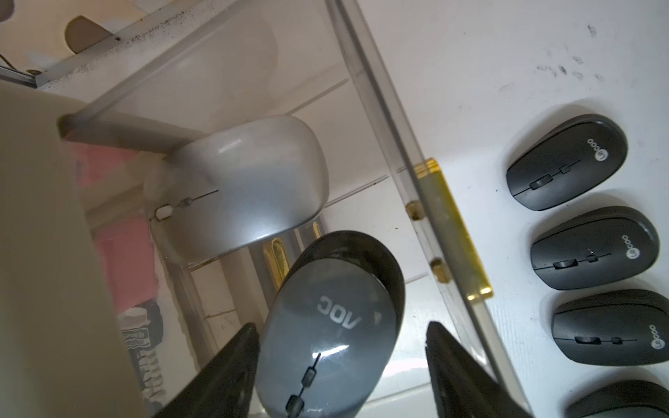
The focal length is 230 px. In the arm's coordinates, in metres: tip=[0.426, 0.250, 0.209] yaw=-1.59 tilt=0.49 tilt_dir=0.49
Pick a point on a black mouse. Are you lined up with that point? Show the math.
Black mouse: at (609, 328)
Where the gripper would land: (380, 245)
Gap right in the picture ≈ 0.210 m
Gap up in the picture ≈ -0.056 m
Picture right, in the arm's axes = (cos(yaw), sin(yaw)) = (cos(-1.59), sin(-1.59)) = (-0.019, -1.000)
Picture up, in the arm's axes = (-sin(yaw), cos(yaw)) = (1.000, -0.019)
Move = gap right × picture right + gap up × picture up = 0.210 × (-0.019, -1.000) + (-0.056) × (1.000, -0.019) = (-0.060, -0.209) m
New position = tip + move = (0.426, 0.250) + (-0.060, -0.209) = (0.366, 0.041) m
Distance to move = √((-0.060)² + (-0.209)²) = 0.217 m
Lined up (within 0.02 m)? 0.217 ≥ 0.02, so no
